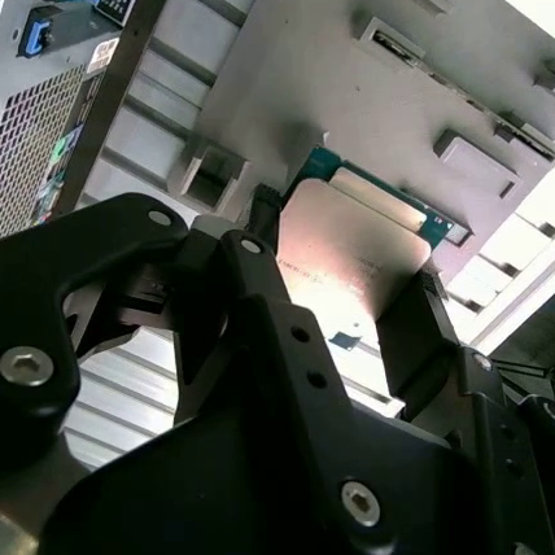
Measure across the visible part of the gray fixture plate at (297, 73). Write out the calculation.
Real size ≈ 19.1 cm
Edges: (225, 62), (525, 150)
Size in the image = √((525 - 225)² + (150 - 62)²) = 313 px
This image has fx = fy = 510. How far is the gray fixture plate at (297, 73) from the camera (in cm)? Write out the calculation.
Distance = focal length · real size / size in the image = 510 · 19.1 / 313 = 31.1 cm
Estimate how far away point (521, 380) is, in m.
1.463
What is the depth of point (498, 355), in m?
1.501
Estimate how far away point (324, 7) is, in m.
0.294
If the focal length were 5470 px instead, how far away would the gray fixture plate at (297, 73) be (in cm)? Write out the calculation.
Distance = focal length · real size / size in the image = 5470 · 19.1 / 313 = 333.8 cm
